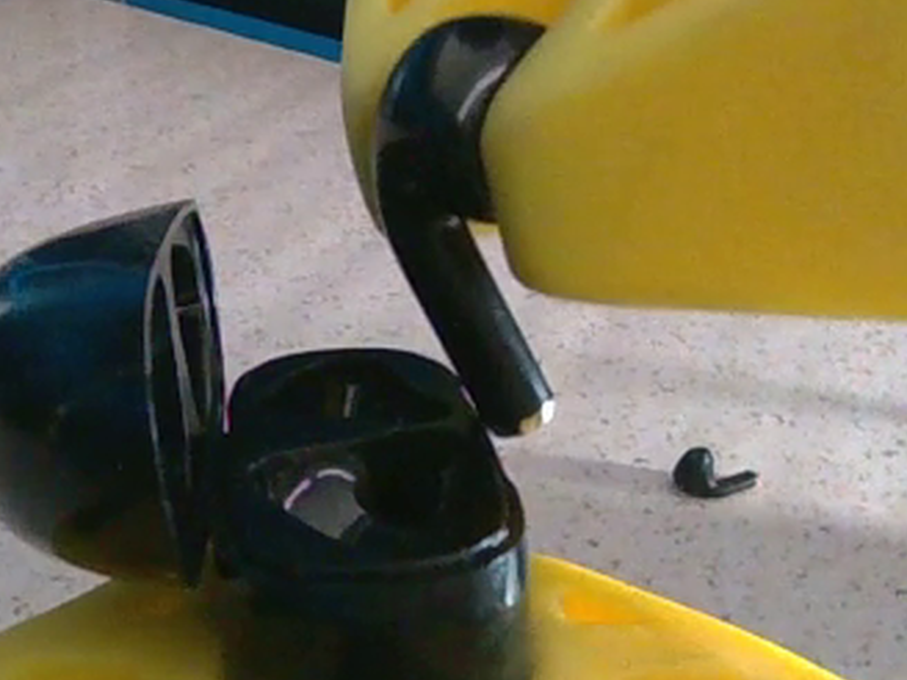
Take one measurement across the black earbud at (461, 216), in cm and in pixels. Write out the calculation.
True size: about 2.9 cm
Edge pixels: (457, 20), (465, 388)
Size in the image = sqrt((465 - 457)^2 + (388 - 20)^2) = 368 px
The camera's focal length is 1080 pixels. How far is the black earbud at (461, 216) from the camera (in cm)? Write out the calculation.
Distance from the camera = focal length * true size / size in the image = 1080 * 2.9 / 368 = 8.5 cm
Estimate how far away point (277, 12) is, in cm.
81.6
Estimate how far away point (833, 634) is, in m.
0.328
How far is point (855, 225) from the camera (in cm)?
7.0
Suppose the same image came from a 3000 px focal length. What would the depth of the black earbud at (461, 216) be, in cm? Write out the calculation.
Distance from the camera = focal length * true size / size in the image = 3000 * 2.9 / 368 = 23.6 cm
